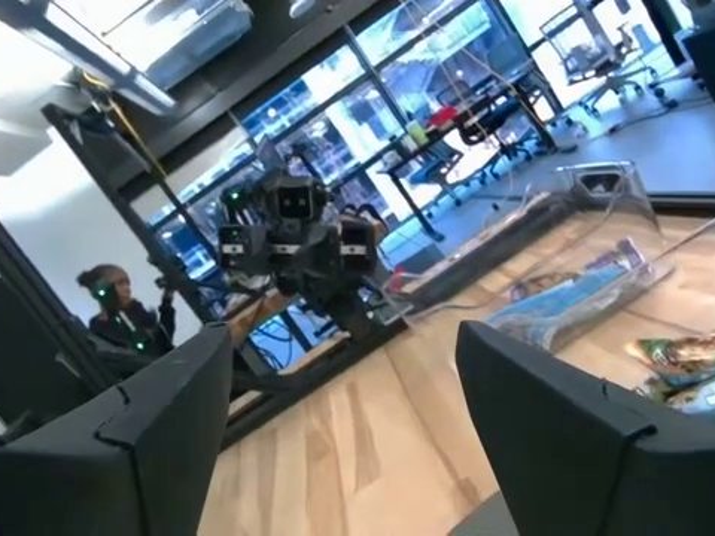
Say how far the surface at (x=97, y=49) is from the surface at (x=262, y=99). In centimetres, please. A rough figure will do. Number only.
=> 173
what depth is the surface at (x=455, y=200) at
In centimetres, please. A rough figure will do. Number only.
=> 455
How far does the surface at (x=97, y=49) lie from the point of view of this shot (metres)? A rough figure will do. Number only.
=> 2.80
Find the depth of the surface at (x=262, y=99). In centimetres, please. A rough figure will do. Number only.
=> 436
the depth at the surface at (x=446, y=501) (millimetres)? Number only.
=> 382
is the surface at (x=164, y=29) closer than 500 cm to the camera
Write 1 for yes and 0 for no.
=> 1
